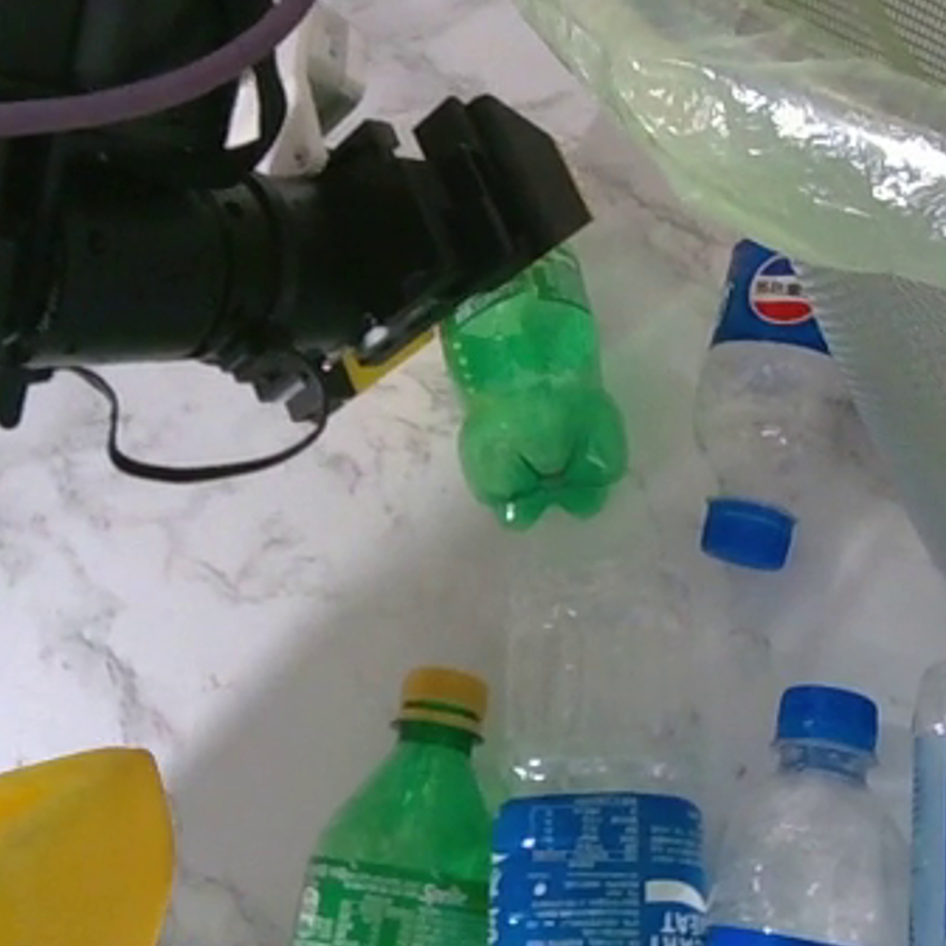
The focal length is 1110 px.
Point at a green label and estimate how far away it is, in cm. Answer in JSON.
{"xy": [370, 919], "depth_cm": 32.5}
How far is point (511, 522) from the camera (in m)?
0.412
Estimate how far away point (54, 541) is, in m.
0.518
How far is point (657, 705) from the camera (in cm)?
37.0
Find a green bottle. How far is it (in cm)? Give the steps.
Position in the image: (522, 347)
Edges: (464, 412), (600, 374)
Span in pixels = sqrt((600 - 464)**2 + (412 - 374)**2) = 141 px
Actual span ~ 5.2 cm
Distance = focal length * actual span / span in pixels = 1110 * 5.2 / 141 = 40.9 cm
